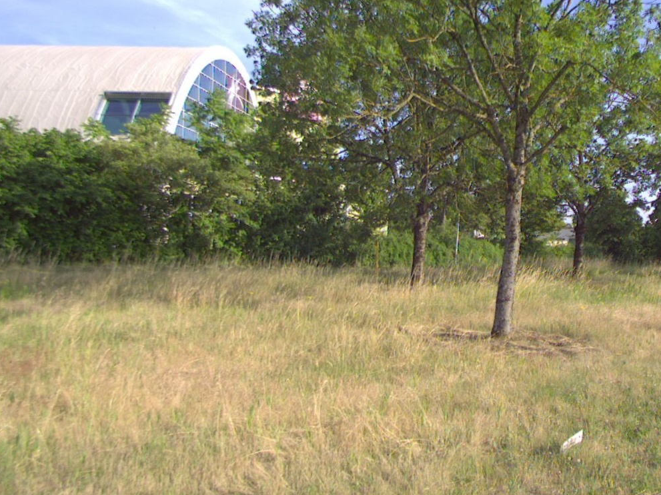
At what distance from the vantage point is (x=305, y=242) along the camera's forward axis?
33.0 meters

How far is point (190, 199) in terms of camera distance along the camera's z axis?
1199 inches

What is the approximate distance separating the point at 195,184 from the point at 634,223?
3677cm

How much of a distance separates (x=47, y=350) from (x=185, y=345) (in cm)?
193

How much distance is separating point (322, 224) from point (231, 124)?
658 centimetres

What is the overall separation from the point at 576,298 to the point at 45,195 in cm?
1795

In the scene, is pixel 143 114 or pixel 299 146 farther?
pixel 143 114

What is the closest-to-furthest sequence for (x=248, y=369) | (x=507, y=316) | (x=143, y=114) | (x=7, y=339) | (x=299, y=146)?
(x=248, y=369)
(x=7, y=339)
(x=507, y=316)
(x=299, y=146)
(x=143, y=114)

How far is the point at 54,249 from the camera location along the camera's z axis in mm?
25846

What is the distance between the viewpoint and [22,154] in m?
25.3

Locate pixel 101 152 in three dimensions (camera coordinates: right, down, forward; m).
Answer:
(-8.49, -3.45, 26.87)

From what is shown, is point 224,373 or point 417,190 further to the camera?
point 417,190

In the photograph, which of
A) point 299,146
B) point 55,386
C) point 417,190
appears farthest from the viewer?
point 299,146

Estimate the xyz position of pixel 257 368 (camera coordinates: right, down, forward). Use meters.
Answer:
(-0.85, 1.38, 8.08)

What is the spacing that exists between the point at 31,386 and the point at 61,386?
0.95ft

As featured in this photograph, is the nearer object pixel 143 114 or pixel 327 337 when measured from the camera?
pixel 327 337

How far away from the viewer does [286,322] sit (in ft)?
38.7

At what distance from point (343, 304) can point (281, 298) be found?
1.35 meters

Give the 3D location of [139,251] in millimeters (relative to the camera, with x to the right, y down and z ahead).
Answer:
(-7546, 189, 28316)

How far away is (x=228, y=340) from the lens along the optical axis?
389 inches

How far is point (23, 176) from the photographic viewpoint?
24820 millimetres

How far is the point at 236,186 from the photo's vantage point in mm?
29644

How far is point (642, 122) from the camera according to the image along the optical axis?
11879mm
